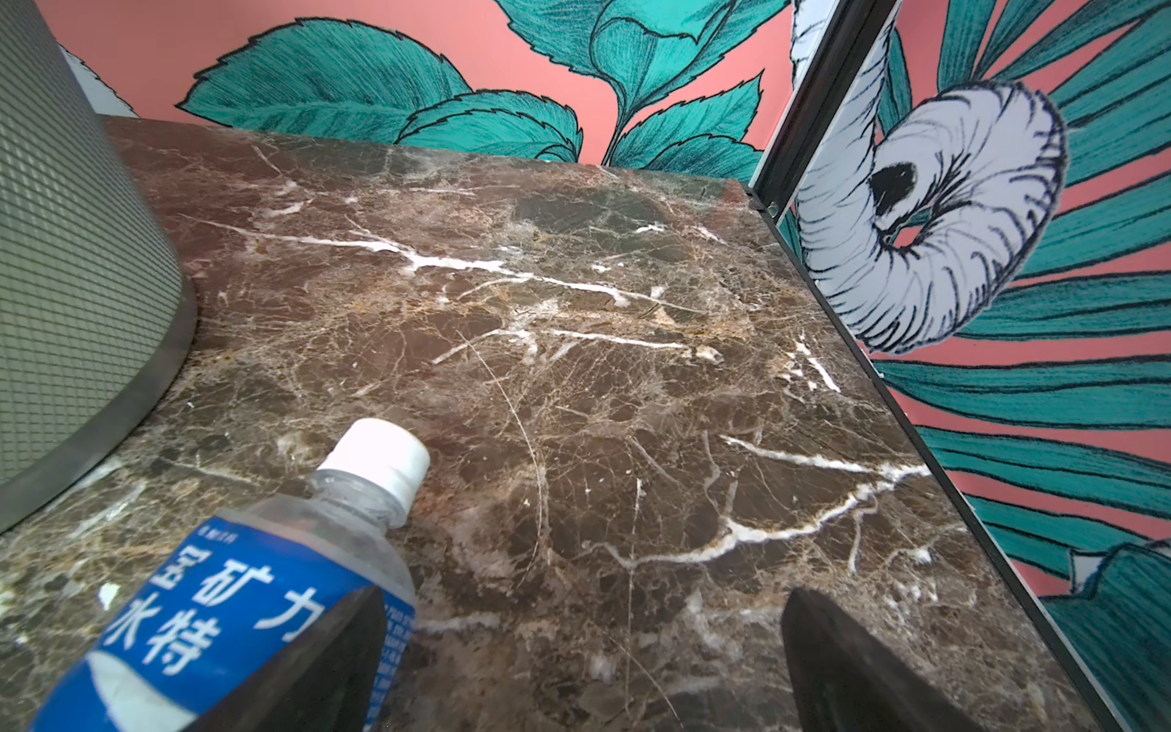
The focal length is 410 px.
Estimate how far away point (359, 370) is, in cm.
20.5
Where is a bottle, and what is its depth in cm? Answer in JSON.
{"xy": [270, 562], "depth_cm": 9.4}
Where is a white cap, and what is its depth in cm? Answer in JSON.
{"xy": [380, 453], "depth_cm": 13.2}
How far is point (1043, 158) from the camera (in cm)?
23.6
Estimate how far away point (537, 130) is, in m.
0.39
